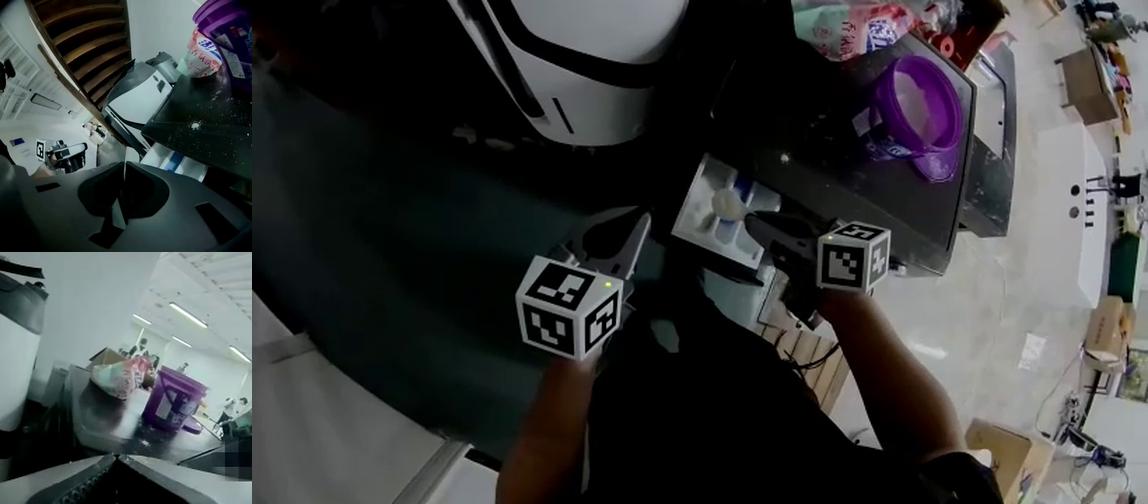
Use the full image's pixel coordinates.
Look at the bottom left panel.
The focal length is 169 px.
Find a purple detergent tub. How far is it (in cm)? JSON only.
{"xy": [172, 402], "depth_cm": 46.5}
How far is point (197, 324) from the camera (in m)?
4.32
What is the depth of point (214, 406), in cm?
542.3
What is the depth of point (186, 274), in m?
2.29
